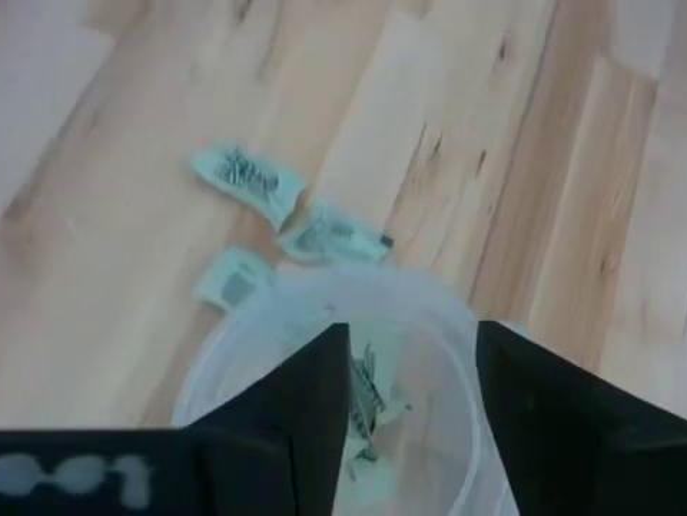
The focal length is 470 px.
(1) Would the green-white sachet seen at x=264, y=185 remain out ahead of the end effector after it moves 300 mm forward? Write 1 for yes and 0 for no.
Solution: 0
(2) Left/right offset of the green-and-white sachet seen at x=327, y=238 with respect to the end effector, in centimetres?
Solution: Left: 3.6 cm
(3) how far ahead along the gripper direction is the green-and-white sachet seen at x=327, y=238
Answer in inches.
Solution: ~5.1 in
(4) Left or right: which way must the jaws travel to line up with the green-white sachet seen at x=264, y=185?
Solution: Left
